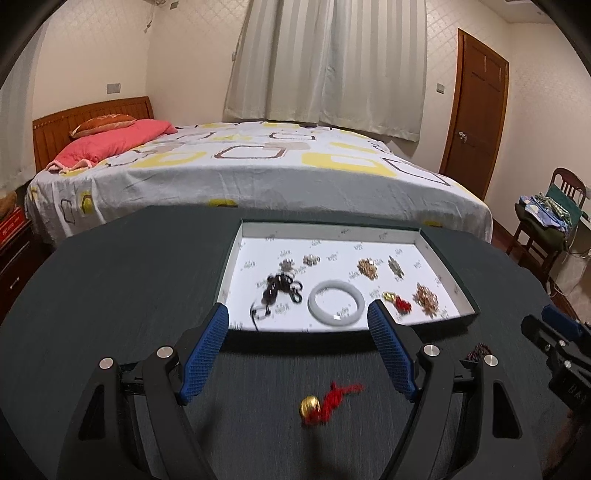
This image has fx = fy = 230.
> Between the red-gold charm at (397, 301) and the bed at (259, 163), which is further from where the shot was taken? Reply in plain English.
The bed is more distant.
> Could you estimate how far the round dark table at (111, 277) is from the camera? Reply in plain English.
It's 10.5 inches away.
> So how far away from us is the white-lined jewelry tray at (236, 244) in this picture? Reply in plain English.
It's about 13.1 inches away.
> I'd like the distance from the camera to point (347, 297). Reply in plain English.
Point (347, 297) sits about 11.1 inches away.
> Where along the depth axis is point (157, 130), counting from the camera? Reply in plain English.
About 44.2 inches from the camera.
